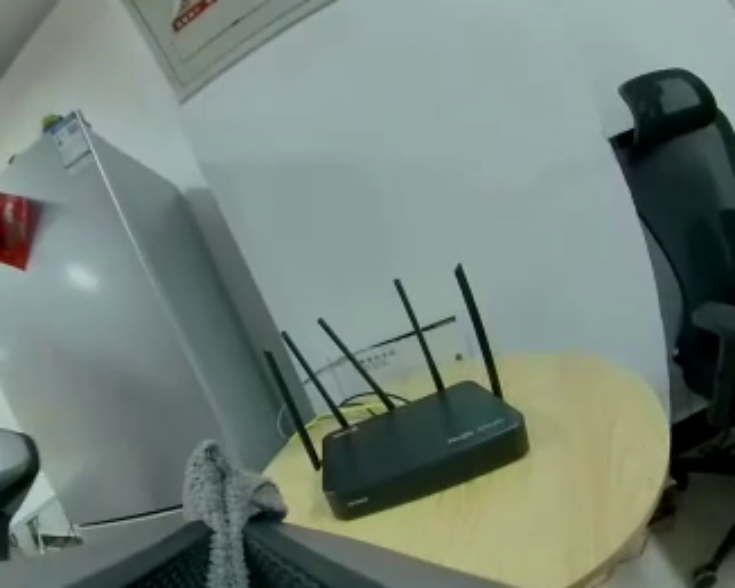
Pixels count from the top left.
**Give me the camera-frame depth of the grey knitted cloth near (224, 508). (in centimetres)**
8.3

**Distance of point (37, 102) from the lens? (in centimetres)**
85.2

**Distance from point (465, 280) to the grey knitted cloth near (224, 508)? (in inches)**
16.2

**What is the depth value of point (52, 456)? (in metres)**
0.435

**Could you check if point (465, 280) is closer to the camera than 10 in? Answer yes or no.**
no

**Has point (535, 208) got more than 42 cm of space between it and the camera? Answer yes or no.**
yes

